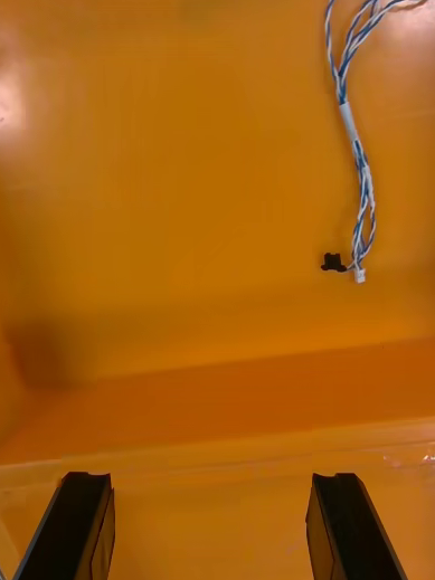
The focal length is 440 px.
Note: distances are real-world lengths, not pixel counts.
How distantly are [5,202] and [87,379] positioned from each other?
12.5 centimetres

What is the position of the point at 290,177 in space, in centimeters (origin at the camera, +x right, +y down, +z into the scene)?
(4.0, -6.2, 24.2)

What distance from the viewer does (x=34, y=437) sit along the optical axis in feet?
0.856

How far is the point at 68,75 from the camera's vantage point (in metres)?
0.225

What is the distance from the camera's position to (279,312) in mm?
274

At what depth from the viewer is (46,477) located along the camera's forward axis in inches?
9.68

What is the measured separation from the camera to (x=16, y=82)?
0.227 metres

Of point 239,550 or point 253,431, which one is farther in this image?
point 239,550

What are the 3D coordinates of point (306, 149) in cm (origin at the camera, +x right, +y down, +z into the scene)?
(4.8, -7.6, 23.5)

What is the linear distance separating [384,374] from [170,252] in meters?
0.143

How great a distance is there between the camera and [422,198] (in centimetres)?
24.4

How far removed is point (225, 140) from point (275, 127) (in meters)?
0.028

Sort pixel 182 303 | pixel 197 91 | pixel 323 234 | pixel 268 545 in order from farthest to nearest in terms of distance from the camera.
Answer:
pixel 268 545 → pixel 182 303 → pixel 323 234 → pixel 197 91

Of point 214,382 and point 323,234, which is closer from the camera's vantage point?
point 323,234

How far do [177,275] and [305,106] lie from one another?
11.9 cm

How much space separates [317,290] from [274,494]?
0.543 ft

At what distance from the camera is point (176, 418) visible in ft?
0.834

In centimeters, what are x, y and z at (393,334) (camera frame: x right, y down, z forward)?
(11.0, 2.8, 27.8)

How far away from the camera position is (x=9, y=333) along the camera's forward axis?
285 millimetres

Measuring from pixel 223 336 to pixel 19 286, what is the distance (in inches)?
5.16

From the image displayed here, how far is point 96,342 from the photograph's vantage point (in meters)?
0.287

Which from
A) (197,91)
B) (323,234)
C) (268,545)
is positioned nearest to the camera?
(197,91)
